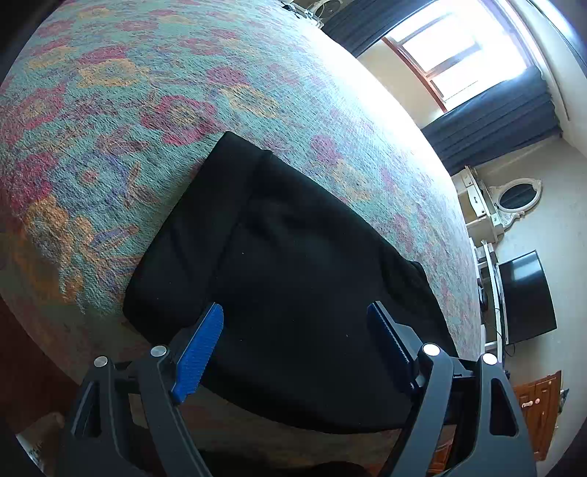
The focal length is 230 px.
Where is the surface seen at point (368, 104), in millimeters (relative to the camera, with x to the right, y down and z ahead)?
(204, -383, 507)

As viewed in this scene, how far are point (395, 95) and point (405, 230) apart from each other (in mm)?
2663

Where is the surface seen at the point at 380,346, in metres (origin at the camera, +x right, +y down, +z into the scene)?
(0.039, 0.045, 0.088)

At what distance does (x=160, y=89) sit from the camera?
0.440 feet

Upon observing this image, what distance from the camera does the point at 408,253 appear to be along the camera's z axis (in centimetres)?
29.8

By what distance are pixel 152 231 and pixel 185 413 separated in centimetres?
10.3

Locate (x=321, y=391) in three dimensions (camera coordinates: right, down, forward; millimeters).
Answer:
(18, 96, 124)

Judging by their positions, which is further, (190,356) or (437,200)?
(437,200)

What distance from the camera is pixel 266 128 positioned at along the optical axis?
19.9 centimetres

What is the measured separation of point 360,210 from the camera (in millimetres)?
250

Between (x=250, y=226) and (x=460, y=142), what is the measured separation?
304.2 cm

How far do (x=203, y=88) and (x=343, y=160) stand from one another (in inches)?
7.43

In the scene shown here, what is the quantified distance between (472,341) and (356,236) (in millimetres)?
646

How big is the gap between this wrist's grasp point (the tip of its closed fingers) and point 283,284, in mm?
13

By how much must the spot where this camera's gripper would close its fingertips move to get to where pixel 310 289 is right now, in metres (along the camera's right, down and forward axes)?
(0.011, -0.006, 0.013)

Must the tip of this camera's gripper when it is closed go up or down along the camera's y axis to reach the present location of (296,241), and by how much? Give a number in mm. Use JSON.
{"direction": "up", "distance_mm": 36}

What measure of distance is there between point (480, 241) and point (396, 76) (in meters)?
2.055

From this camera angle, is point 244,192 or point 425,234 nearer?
point 244,192

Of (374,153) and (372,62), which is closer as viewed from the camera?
(374,153)

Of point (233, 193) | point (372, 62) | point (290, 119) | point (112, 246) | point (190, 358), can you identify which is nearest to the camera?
point (190, 358)

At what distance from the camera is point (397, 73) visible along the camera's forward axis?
1834mm

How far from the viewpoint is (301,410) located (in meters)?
0.112

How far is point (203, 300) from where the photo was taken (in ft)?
0.338

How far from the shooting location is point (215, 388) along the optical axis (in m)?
0.096

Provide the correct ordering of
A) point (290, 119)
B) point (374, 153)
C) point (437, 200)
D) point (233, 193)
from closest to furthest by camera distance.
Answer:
point (233, 193)
point (290, 119)
point (374, 153)
point (437, 200)

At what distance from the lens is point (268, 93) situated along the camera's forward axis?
226mm

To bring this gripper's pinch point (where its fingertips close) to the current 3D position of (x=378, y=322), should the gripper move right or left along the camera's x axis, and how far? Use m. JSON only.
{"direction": "right", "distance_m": 0.039}
